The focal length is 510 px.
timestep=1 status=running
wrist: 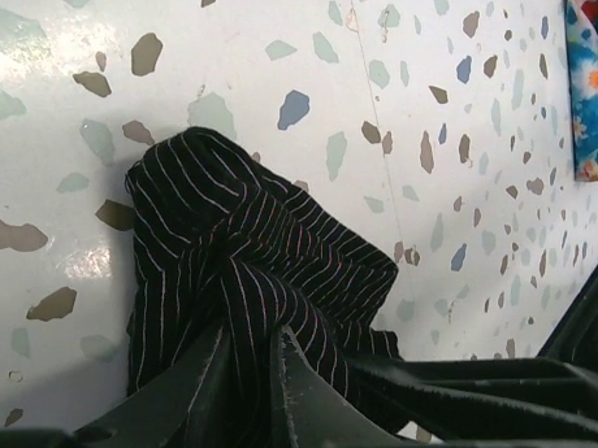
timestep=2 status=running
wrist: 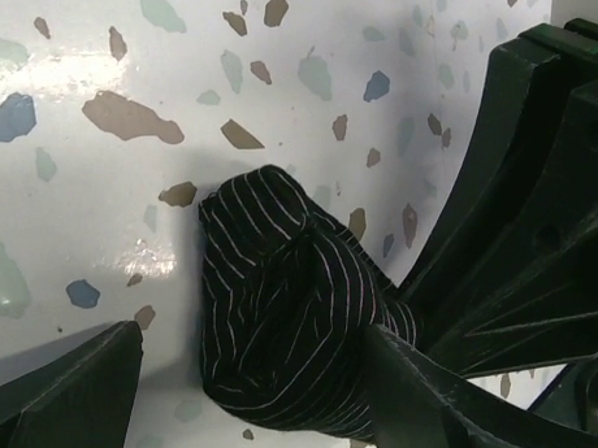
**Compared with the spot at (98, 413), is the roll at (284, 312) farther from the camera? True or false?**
true

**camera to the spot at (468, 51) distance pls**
around 274 mm

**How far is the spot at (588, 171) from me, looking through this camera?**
around 138 mm

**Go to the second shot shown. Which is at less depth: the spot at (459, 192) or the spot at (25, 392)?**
the spot at (25, 392)

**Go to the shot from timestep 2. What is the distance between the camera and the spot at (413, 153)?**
around 244 mm

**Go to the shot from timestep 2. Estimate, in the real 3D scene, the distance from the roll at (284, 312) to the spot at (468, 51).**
around 191 mm

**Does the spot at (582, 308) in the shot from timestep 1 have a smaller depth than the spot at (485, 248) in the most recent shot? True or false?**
false

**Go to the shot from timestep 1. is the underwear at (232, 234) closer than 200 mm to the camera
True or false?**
true

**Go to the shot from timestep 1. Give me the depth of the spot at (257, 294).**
around 143 mm

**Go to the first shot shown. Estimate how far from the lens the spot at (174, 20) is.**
around 154 mm

